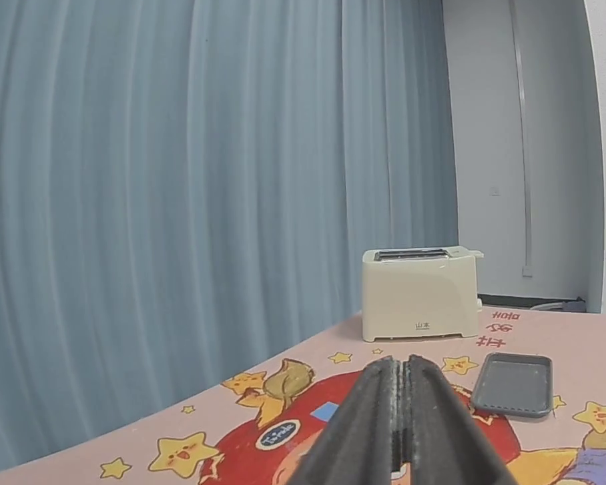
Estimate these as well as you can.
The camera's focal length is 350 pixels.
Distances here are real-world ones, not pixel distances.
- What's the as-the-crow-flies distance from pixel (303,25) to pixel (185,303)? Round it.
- Approximately 1.2 m.
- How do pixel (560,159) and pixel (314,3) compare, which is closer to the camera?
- Should be pixel (314,3).
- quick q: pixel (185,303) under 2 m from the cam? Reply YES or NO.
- YES
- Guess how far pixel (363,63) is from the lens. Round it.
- I'd say 1.7 m.
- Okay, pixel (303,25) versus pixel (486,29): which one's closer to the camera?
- Pretty sure it's pixel (303,25).
